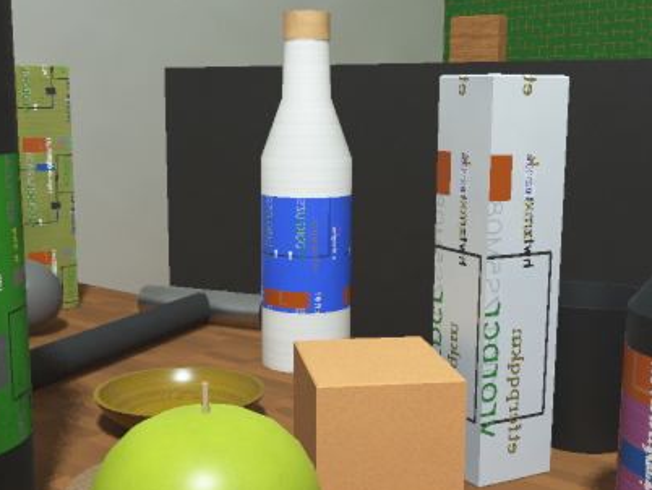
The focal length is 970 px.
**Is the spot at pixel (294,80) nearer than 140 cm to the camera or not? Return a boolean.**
True

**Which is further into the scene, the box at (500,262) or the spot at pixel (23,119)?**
The spot at pixel (23,119)

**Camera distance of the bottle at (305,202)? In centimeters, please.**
61.7 cm

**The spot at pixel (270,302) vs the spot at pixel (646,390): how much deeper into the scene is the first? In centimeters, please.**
28.7 cm

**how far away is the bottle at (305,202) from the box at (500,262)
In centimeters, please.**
20.9 cm

